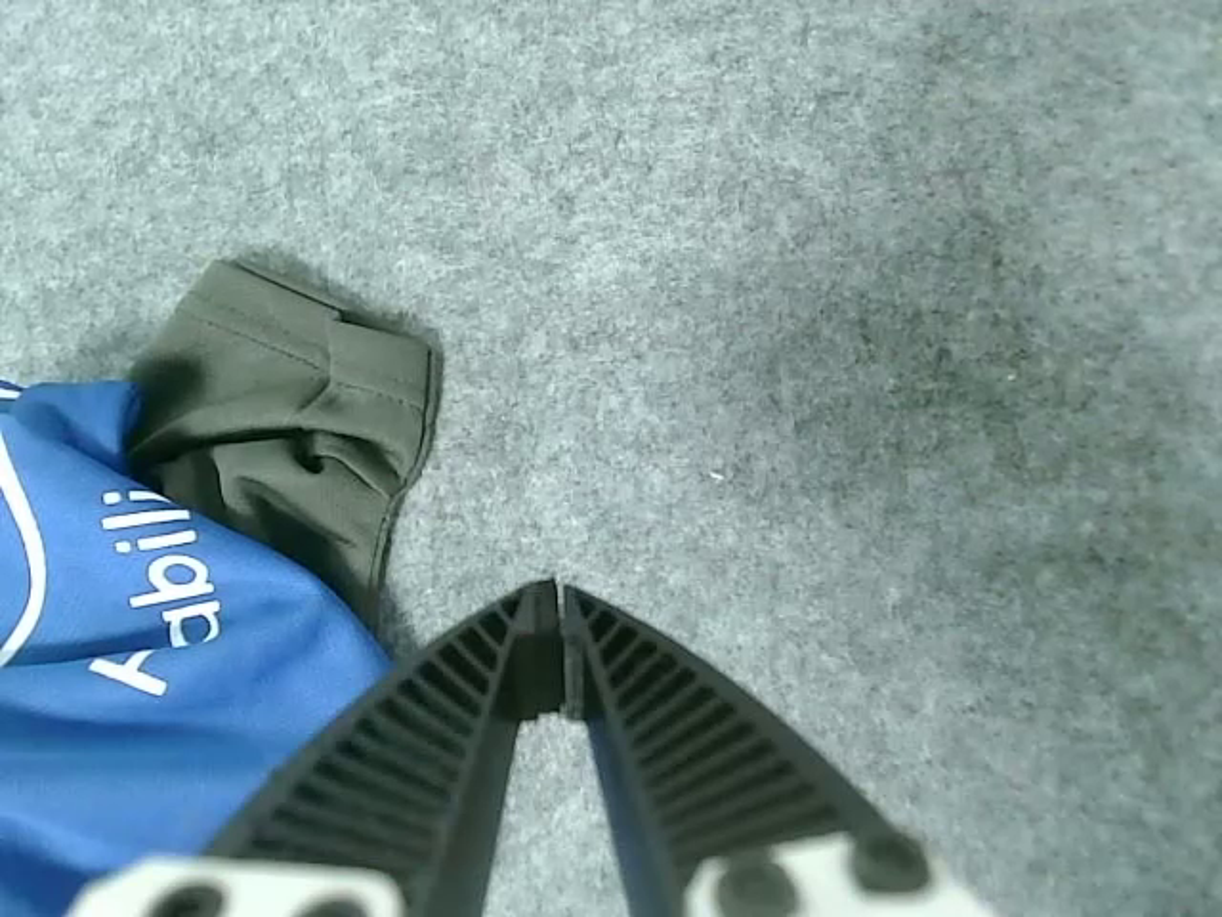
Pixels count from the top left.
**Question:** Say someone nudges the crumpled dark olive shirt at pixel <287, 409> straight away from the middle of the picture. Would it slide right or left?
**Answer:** Left.

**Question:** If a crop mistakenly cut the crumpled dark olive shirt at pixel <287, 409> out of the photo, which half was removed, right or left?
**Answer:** Left.

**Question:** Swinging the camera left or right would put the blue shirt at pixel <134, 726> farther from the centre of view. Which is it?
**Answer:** Right.

